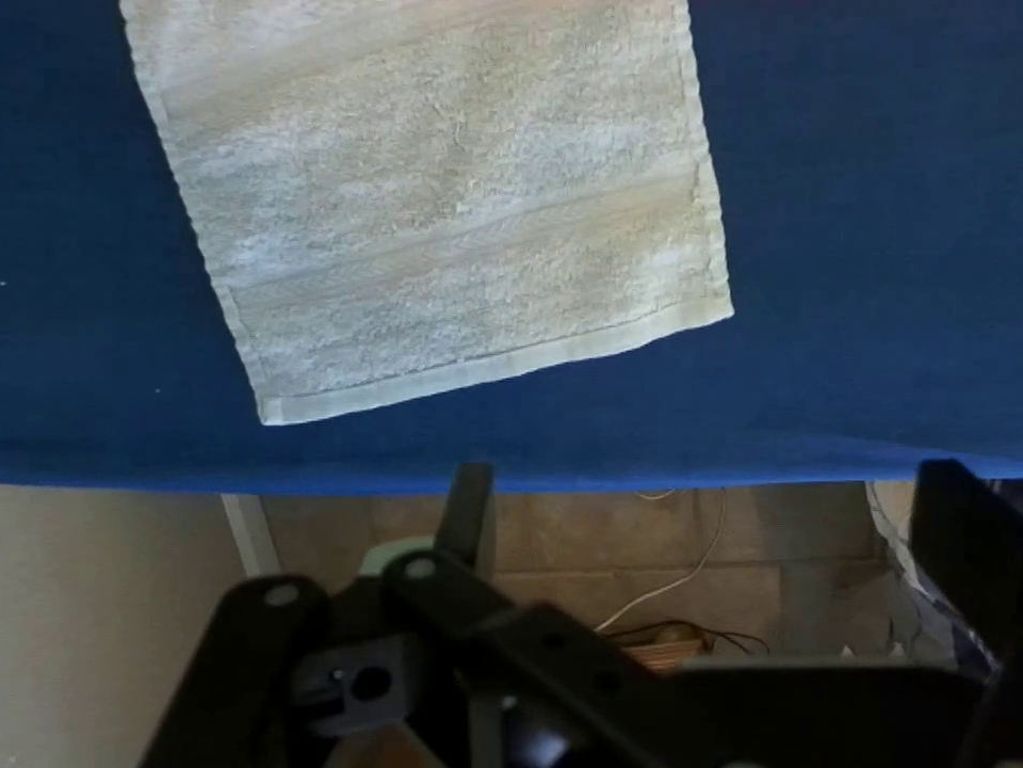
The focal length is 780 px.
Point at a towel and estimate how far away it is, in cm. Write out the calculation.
Pixel: (439, 158)
Endpoints: (189, 214), (703, 129)
Apparent span = √((703 - 189)² + (214 - 129)²) = 521 px
Physical span ≈ 23.6 cm
Distance = focal length × physical span / apparent span = 780 × 23.6 / 521 = 35.3 cm
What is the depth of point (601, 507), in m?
1.453
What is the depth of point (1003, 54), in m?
0.310
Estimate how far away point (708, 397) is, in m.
0.376
